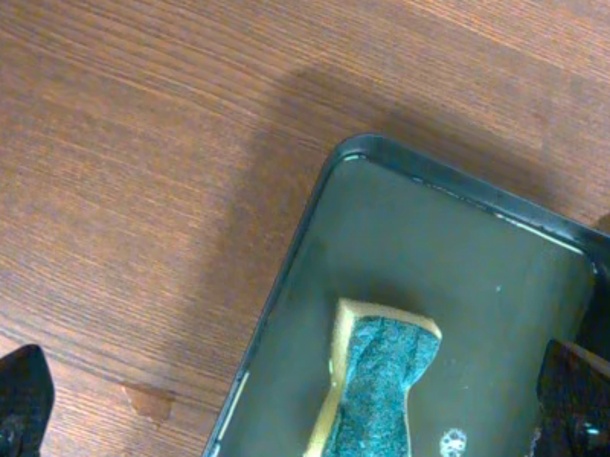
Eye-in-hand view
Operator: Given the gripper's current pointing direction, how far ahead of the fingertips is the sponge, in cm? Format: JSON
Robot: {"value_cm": 13.0}
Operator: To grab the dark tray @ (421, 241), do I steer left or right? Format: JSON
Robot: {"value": "right"}
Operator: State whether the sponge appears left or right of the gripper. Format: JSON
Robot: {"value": "right"}
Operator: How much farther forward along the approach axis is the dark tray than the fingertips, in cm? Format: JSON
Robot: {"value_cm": 18.0}
